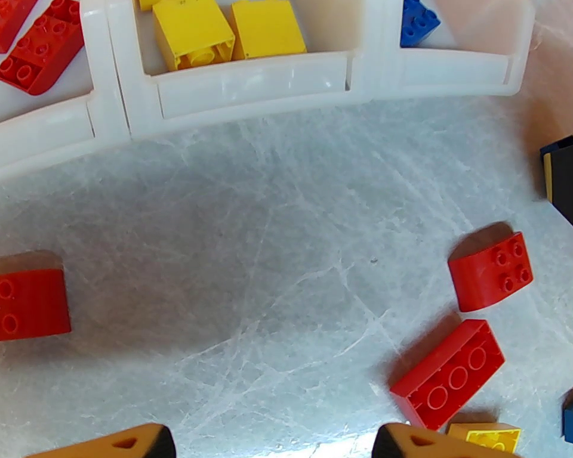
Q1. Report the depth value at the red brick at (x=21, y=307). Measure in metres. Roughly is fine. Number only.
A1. 0.15

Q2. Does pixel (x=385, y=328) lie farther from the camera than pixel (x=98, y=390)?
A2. Yes.

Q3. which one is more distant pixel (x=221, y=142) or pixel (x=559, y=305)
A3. pixel (x=559, y=305)

